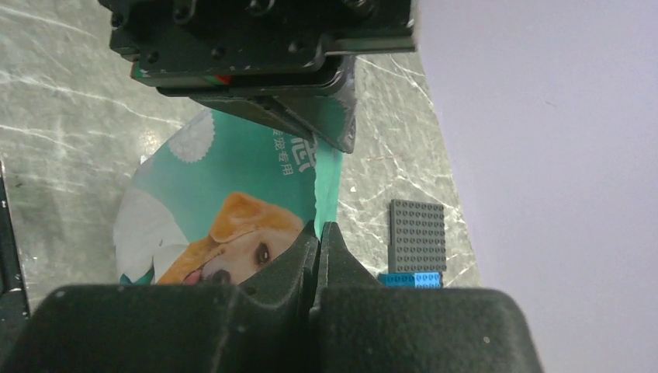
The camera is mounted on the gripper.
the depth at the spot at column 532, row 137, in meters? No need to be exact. 0.60 m.
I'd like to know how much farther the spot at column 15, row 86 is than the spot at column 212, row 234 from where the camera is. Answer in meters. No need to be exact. 0.15 m.
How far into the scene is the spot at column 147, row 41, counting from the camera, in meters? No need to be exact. 0.08 m.
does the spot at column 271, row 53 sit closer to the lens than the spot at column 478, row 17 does Yes.
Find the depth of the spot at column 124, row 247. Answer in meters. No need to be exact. 0.27 m.
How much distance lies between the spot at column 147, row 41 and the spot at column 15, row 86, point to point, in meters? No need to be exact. 0.42 m.
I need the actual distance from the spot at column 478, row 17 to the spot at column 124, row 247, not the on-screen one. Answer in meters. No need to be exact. 0.69 m.
